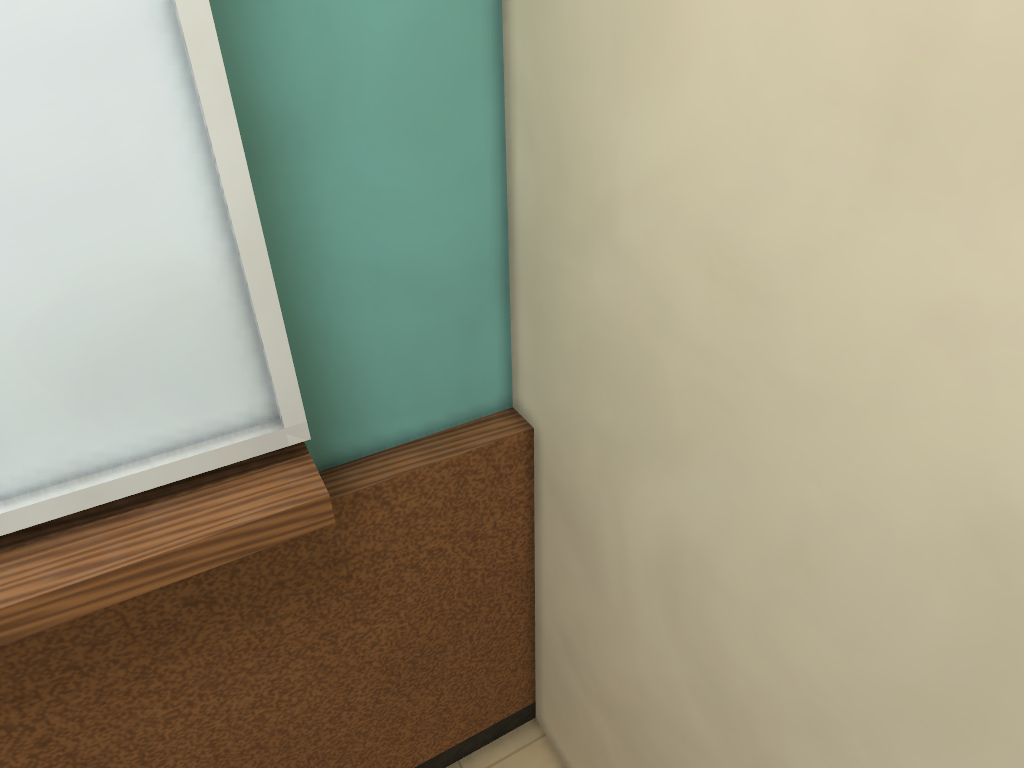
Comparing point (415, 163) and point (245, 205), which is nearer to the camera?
point (245, 205)

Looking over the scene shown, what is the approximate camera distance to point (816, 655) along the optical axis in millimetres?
818

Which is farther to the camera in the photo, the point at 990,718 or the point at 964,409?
the point at 990,718

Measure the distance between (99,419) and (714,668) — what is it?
0.983 metres

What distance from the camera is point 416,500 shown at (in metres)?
1.306

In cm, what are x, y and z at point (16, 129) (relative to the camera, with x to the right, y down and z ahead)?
(-55.4, -28.4, 73.7)

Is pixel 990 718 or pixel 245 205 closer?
pixel 990 718

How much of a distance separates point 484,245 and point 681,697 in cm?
87.4

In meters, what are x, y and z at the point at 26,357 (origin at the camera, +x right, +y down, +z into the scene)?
(-0.623, -0.034, 0.847)

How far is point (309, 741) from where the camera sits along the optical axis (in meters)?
1.486

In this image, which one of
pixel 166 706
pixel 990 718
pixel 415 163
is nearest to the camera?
pixel 990 718

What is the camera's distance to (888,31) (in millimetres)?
539

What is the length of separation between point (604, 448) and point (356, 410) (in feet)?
1.544

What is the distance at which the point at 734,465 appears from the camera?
2.802ft

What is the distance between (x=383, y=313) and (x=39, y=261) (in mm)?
512

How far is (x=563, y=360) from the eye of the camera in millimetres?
1180

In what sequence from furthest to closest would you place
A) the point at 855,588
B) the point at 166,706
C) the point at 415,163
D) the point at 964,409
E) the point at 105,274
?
the point at 166,706 > the point at 415,163 > the point at 105,274 > the point at 855,588 > the point at 964,409

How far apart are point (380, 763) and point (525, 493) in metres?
0.825

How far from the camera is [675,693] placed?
1.159m

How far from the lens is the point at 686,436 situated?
92.6 cm

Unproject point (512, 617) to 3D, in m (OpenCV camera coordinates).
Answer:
(0.001, 0.583, 1.648)

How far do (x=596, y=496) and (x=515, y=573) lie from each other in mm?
457

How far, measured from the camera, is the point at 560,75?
0.950 m
